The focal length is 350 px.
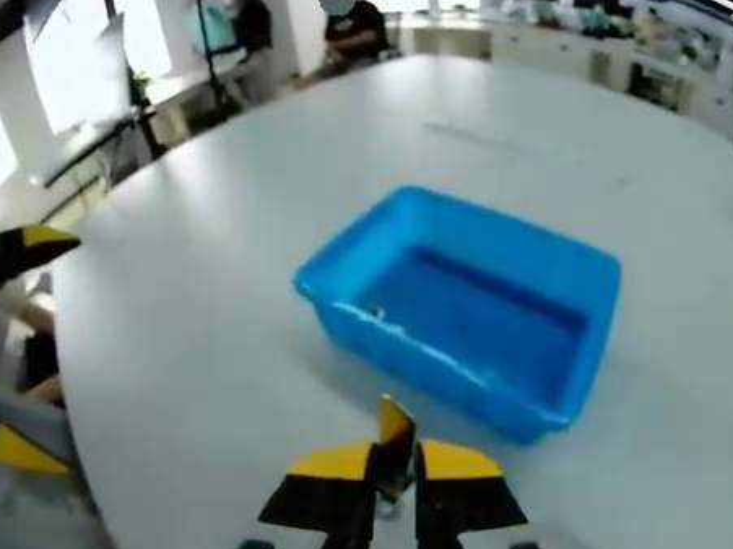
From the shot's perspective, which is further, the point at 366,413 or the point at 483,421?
the point at 366,413

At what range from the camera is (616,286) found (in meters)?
0.16

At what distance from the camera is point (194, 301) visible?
28.0cm

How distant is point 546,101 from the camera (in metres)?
0.56

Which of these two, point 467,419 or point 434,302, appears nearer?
point 467,419

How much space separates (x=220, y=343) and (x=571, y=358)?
0.25 meters

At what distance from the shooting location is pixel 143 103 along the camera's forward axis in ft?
2.09

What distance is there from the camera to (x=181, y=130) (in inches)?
84.38

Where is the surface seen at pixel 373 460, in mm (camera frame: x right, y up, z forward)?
(1, -51, 86)

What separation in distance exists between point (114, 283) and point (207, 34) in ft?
5.01

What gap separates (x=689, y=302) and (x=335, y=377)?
11.59 inches

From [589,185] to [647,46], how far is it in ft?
13.29

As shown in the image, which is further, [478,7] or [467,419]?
[478,7]

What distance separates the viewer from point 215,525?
0.14 meters

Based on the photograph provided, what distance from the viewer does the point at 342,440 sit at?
180mm

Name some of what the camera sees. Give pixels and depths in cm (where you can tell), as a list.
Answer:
- container (464, 304): 23.5 cm
- small glint (374, 311)

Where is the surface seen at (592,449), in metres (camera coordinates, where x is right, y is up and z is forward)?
(0.126, -0.101, 0.147)

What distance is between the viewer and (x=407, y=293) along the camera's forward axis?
249mm
